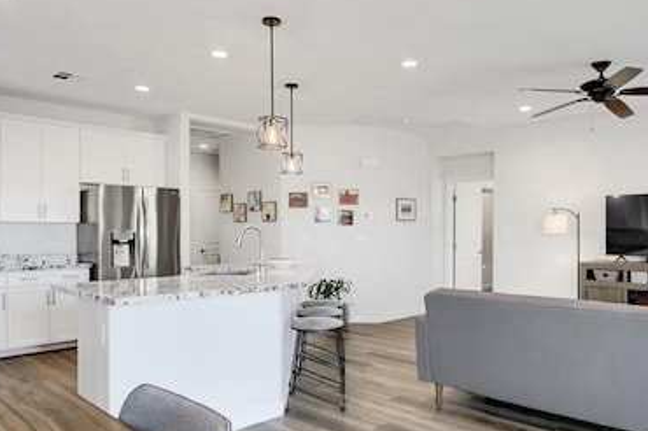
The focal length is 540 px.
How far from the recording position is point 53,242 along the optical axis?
6371mm

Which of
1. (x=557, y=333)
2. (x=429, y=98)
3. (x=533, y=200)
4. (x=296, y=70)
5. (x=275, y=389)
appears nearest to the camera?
(x=557, y=333)

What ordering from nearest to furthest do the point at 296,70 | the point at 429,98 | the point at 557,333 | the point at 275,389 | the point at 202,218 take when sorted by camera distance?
1. the point at 557,333
2. the point at 275,389
3. the point at 296,70
4. the point at 429,98
5. the point at 202,218

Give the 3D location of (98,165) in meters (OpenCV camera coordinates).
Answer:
(-2.52, -0.55, 6.37)

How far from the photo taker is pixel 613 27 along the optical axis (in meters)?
3.67

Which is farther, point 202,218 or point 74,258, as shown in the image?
point 202,218

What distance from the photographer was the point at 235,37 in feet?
13.5

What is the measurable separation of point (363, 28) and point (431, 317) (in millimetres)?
2121

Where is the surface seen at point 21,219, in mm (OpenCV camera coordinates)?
(-3100, 58, 5881)

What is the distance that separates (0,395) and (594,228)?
6.49 meters

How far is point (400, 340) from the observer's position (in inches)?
242

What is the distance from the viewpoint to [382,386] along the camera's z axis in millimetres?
4360

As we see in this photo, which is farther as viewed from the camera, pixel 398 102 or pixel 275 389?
pixel 398 102

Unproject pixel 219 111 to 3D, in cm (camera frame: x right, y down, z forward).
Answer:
(-120, -122, 655)

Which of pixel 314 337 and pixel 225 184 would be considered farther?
pixel 225 184

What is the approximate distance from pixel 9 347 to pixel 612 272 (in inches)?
253

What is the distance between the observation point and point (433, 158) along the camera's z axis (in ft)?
27.0

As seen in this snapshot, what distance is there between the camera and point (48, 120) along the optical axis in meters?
6.08

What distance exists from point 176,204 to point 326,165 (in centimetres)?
207

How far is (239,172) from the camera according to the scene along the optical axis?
7987 mm

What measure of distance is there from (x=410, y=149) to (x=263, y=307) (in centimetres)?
492

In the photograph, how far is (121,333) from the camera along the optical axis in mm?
3085

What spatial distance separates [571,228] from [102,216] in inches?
221
